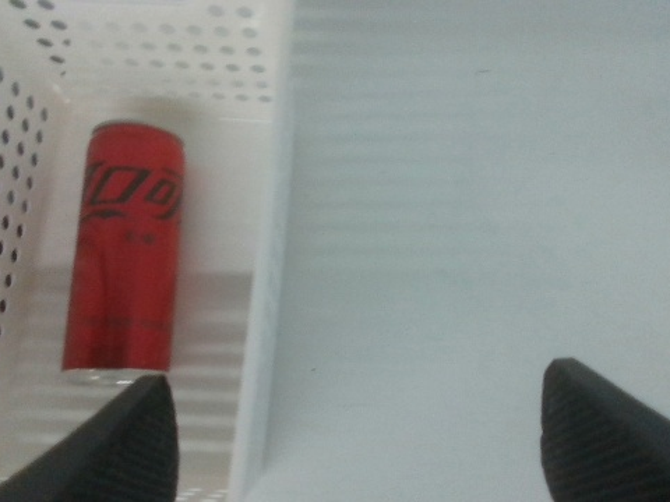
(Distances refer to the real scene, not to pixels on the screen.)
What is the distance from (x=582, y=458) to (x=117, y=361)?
0.274 m

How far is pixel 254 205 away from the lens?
407mm

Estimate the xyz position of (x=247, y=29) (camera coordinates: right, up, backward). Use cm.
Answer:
(-4.5, 11.5, -33.2)

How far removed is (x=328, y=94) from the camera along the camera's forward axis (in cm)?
44.8

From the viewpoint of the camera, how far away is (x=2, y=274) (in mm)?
360

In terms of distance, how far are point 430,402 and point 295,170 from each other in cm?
17.6

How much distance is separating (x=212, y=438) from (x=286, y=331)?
0.076m

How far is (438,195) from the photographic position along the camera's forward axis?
1.374ft

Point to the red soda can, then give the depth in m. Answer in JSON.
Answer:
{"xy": [122, 251], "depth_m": 0.336}

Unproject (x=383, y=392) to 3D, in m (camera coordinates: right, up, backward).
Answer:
(0.029, -0.086, -0.382)

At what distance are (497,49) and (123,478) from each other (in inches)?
16.77

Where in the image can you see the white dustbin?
[270,279]

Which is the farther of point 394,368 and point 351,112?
point 351,112

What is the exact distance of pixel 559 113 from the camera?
43.1cm

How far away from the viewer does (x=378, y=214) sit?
41.8 cm

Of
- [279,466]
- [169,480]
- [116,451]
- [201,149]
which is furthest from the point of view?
[201,149]

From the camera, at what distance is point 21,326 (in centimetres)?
37.9

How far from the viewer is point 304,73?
45.4 centimetres

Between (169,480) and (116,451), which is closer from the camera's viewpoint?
(116,451)
